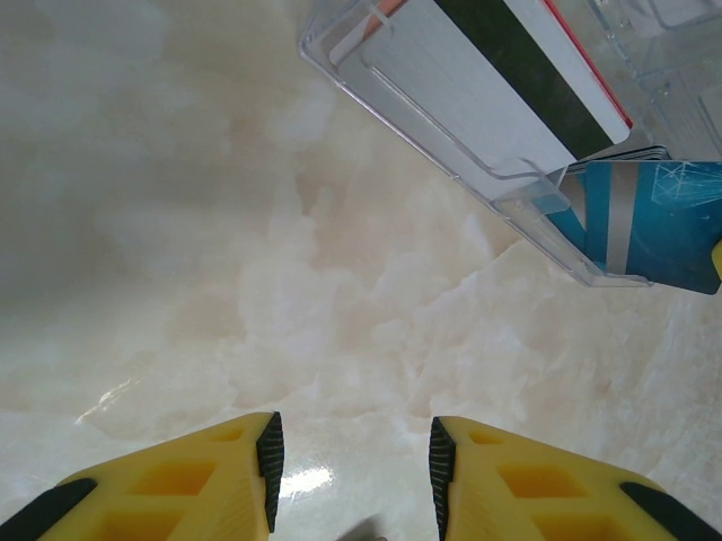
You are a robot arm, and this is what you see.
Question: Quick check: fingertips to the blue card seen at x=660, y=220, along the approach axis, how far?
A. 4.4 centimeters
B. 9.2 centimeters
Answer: B

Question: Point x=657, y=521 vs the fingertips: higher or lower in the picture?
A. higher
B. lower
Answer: B

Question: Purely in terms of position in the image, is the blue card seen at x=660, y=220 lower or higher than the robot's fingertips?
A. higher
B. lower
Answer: A

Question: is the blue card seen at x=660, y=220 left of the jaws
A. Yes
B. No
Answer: B

